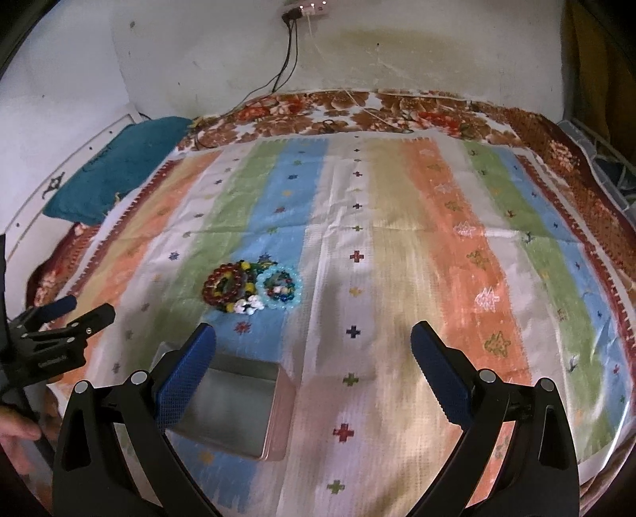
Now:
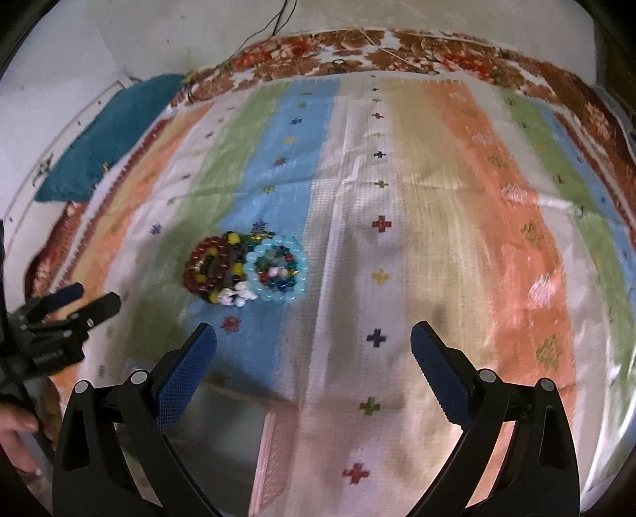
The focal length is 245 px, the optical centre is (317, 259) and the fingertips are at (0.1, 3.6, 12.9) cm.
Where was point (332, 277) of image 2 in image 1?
[320, 292]
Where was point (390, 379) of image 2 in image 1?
[364, 360]
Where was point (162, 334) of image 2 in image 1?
[182, 336]
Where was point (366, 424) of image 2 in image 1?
[349, 393]
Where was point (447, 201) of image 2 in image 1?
[406, 239]
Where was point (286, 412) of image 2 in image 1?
[287, 391]
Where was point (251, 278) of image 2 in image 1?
[261, 293]
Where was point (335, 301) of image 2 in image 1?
[323, 309]
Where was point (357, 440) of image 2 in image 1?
[342, 406]
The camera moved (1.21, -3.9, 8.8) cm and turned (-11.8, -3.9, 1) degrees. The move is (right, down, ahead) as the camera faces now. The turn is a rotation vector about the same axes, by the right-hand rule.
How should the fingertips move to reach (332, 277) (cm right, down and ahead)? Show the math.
Same point in image 1: (320, 292)
Lens distortion: small
Without the rotation = (320, 292) rotated by (11.8, 3.9, -1) degrees = (337, 241)
Shift in y = 241 - 277 = -36 px
Pixels from centre = 241 - 259 = -18 px
Depth = (focal length · move down - pixels from centre · move ahead) / shift = (245 · (-3.9) - (-18) · 8.8) / (-36) = (-955.5 - (-158.4)) / (-36) = -797.1 / (-36) = 22.1 cm
Right of the camera = (x - centre x) · depth / focal length = (332 - 317) · 22.1 / 245 = 1.4 cm
Down from the camera = (y - centre y) · depth / focal length = (277 - 259) · 22.1 / 245 = 1.6 cm
From the fingertips = (right, down, depth) - fingertips = (1.4, 1.6, 22.1) - (0.1, 3.6, 12.9) = (1.3, -2.0, 9.2) cm
Is that point where the fingertips would close? no
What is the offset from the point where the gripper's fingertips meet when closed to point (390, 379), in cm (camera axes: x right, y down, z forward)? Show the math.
Same point in image 1: (364, 360)
Lens distortion: too large to triangulate
Depth by eye ≈ 17.2 cm
Right of the camera ≈ 5.8 cm
Down from the camera ≈ 9.6 cm
From the fingertips = (right, down, depth) - fingertips = (5.8, 9.6, 17.2) - (0.1, 3.6, 12.9) = (5.7, 6.0, 4.3) cm
Is that point where the fingertips would close? no
